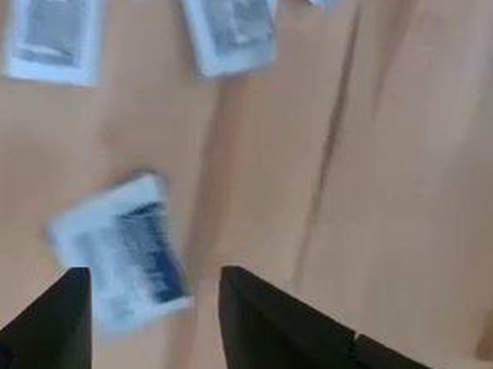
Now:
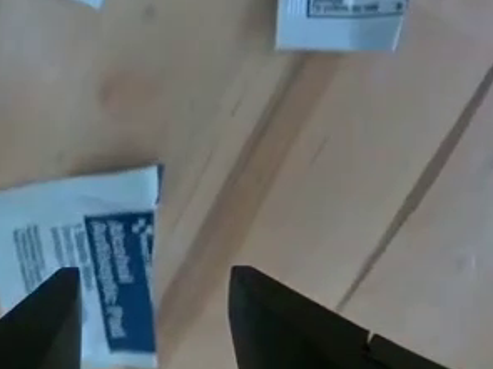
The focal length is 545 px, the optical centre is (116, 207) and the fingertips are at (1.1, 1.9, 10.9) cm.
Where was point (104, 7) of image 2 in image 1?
[95, 85]
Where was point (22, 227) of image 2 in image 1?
[79, 234]
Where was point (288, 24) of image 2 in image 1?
[207, 63]
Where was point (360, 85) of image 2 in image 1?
[265, 87]
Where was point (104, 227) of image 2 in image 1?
[132, 220]
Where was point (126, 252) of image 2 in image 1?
[149, 233]
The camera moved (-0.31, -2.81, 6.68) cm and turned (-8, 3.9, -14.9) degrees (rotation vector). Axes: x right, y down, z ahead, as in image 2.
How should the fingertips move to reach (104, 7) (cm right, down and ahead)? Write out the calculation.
Same point in image 1: (95, 85)
Lens distortion: small, but the shift is too small to rely on once the turn is undone
Estimated depth ~ 12.0 cm
Right of the camera = (x - centre x) * depth / focal length = (104 - 116) * 12.0 / 545 = -0.3 cm
Down from the camera = (y - centre y) * depth / focal length = (7 - 207) * 12.0 / 545 = -4.4 cm
From the fingertips = (right, down, depth) - fingertips = (-0.3, -4.4, 12.0) - (1.1, 1.9, 10.9) = (-1.4, -6.3, 1.1) cm
Is that point where the fingertips would close? no
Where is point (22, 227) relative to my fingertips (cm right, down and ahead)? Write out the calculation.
Same point in image 1: (79, 234)
Lens distortion: small
Corrected for the turn = (79, 234) rotated by (8, -3.9, 14.9) degrees = (46, 143)
Parallax in y = 143 - 227 = -84 px
Pixels from centre = 143 - 207 = -64 px
Depth = (focal length * move down - pixels from centre * move ahead) / parallax = (545 * (-2.81) - (-64) * 6.68) / (-84) = (-1531.45 - (-427.52)) / (-84) = -1103.93 / (-84) = 13.1 cm
Right of the camera = (x - centre x) * depth / focal length = (22 - 116) * 13.1 / 545 = -2.3 cm
Down from the camera = (y - centre y) * depth / focal length = (227 - 207) * 13.1 / 545 = 0.5 cm
From the fingertips = (right, down, depth) - fingertips = (-2.3, 0.5, 13.1) - (1.1, 1.9, 10.9) = (-3.4, -1.4, 2.2) cm
Is that point where the fingertips would close? no
